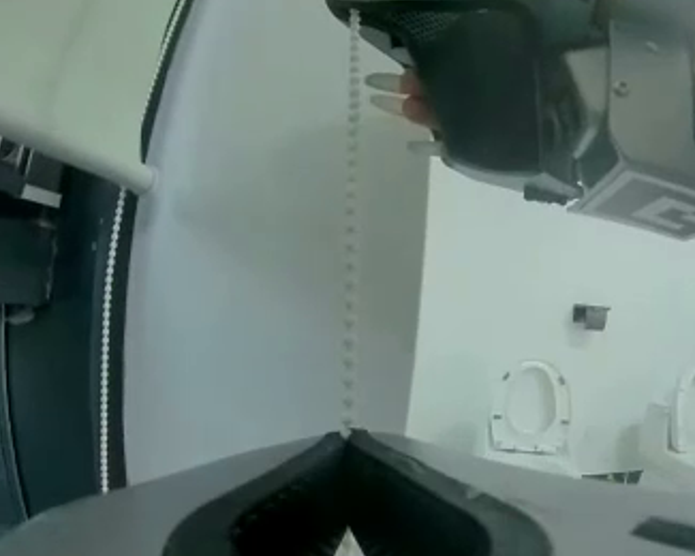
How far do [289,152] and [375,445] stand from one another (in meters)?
0.200

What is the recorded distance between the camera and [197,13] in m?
0.246

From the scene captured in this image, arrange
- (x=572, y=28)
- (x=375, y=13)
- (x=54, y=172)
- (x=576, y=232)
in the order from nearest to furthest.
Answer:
(x=572, y=28)
(x=375, y=13)
(x=54, y=172)
(x=576, y=232)

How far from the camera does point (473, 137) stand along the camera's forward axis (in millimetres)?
131

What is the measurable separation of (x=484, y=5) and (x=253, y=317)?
219 millimetres

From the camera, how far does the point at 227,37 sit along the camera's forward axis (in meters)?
0.239

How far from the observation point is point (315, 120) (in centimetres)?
22.0

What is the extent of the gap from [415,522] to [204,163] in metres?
0.261

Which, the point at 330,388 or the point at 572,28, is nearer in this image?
the point at 572,28

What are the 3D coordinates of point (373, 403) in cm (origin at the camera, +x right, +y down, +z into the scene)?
(1.7, 8.3, 20.4)

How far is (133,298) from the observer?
0.234 m

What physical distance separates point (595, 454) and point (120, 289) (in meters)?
2.242

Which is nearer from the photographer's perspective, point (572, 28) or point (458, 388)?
point (572, 28)

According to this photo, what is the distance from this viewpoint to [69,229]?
204 millimetres

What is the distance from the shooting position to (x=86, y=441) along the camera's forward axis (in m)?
0.202

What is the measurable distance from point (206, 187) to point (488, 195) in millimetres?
1684

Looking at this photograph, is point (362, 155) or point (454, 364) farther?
point (454, 364)

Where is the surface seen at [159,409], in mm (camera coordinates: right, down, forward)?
(-152, 107, 227)

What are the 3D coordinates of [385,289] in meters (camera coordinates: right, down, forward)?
(0.025, 0.008, 0.208)

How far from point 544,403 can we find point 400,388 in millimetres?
1500

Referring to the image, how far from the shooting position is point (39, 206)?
184mm

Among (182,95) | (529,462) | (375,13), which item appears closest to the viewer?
(375,13)

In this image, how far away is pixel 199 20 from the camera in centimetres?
24.6
